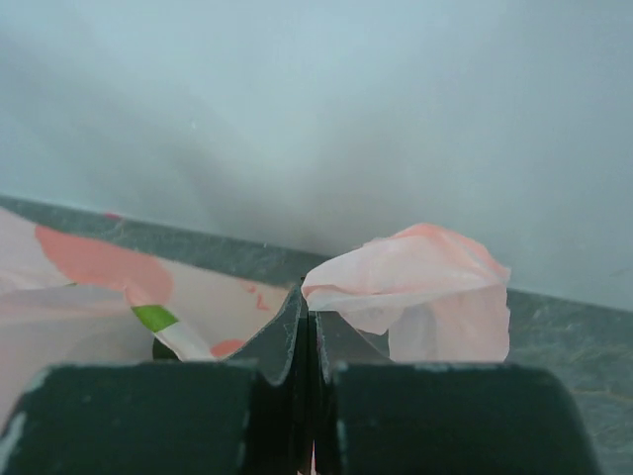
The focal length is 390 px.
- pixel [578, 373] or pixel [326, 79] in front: Pixel [326, 79]
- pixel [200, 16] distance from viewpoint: 21.5 cm
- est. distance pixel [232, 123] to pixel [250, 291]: 20.9 cm
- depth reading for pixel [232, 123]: 29.1 cm
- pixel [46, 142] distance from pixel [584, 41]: 44.7 cm
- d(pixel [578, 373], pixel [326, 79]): 37.2 cm
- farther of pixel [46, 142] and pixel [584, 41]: Pixel [46, 142]
